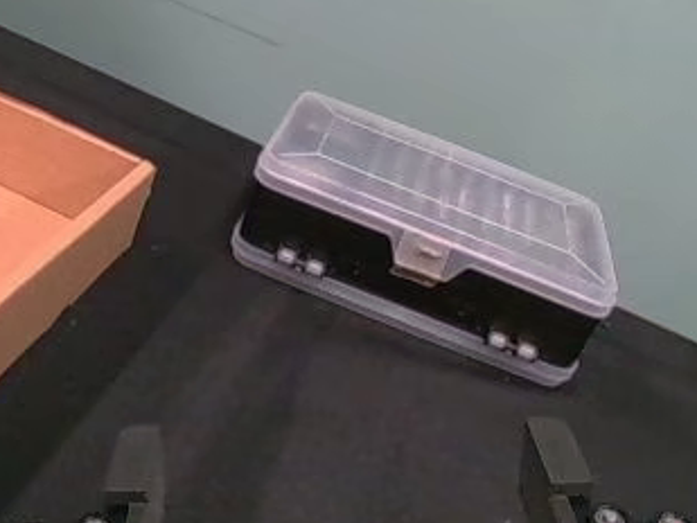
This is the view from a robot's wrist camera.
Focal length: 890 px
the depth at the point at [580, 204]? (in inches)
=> 17.0 inches
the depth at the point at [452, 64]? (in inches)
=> 27.4 inches
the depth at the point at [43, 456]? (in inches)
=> 10.5 inches
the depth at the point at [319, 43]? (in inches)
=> 28.2 inches
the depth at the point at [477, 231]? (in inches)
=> 14.9 inches
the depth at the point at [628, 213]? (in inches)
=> 28.2 inches
